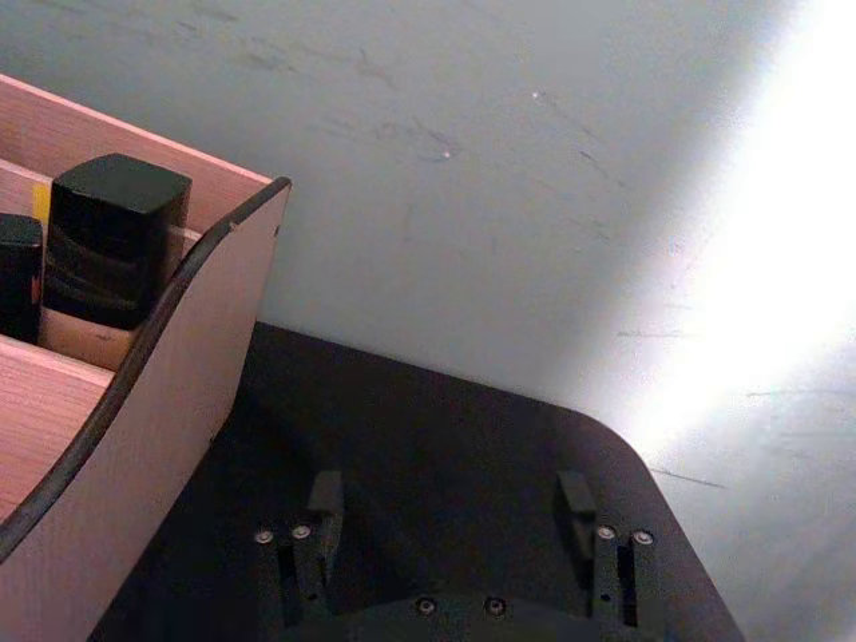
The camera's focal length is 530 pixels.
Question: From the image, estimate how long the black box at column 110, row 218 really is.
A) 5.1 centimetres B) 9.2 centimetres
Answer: A)

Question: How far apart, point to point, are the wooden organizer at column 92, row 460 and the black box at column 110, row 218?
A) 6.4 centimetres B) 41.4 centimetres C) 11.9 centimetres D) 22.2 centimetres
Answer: A)

